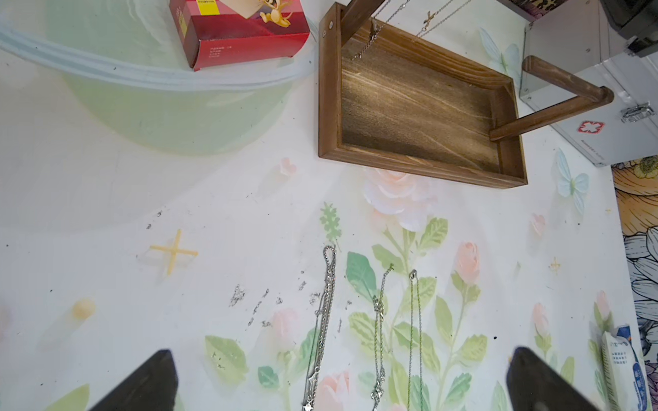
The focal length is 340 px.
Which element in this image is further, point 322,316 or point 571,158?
point 571,158

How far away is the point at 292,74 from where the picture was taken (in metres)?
0.344

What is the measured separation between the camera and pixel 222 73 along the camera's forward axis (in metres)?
0.309

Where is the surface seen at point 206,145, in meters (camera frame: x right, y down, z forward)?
(-0.105, -0.049, 0.295)

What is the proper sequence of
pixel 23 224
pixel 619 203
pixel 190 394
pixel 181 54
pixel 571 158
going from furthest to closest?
1. pixel 619 203
2. pixel 571 158
3. pixel 181 54
4. pixel 190 394
5. pixel 23 224

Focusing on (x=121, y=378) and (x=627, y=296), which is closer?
(x=121, y=378)

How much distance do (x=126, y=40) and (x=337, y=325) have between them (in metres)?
0.293

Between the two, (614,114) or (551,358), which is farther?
(614,114)

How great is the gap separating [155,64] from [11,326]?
197 millimetres

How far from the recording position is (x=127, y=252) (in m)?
0.259

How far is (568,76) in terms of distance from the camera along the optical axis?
31.8 centimetres

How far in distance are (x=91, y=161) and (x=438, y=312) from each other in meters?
0.356

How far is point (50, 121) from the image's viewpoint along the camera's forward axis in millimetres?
248

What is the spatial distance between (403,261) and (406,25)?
29.2 centimetres

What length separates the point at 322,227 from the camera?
336mm

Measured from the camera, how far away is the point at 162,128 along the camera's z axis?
0.921 feet

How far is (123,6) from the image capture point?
0.913ft

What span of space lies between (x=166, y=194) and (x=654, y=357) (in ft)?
2.938

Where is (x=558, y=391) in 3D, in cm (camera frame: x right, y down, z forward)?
(5.2, 3.9, 7.7)

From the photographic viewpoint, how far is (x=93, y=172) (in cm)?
25.6

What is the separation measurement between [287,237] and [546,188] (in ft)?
1.488

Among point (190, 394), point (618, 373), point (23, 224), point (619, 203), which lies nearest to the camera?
point (23, 224)

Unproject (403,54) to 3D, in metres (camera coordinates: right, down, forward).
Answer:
(0.094, -0.179, 0.411)
